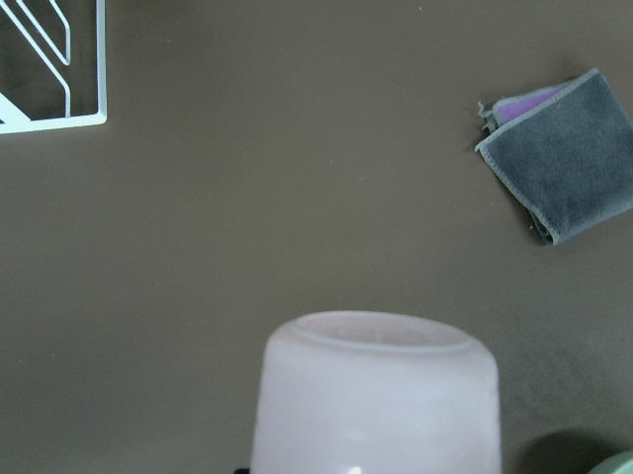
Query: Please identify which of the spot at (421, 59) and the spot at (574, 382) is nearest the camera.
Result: spot at (574, 382)
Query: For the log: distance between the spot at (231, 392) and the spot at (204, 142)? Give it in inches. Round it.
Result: 8
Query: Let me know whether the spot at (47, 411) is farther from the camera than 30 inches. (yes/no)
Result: No.
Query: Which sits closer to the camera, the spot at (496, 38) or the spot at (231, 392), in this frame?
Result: spot at (231, 392)
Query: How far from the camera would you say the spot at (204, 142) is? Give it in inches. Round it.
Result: 15
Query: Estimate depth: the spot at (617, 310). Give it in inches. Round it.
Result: 15
